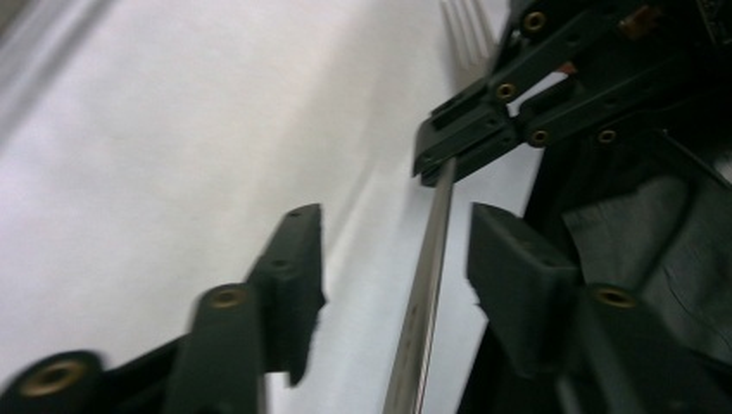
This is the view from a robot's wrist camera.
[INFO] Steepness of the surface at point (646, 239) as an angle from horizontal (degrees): 17 degrees
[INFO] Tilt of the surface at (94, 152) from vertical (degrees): 90 degrees
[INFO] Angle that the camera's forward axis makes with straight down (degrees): 15 degrees
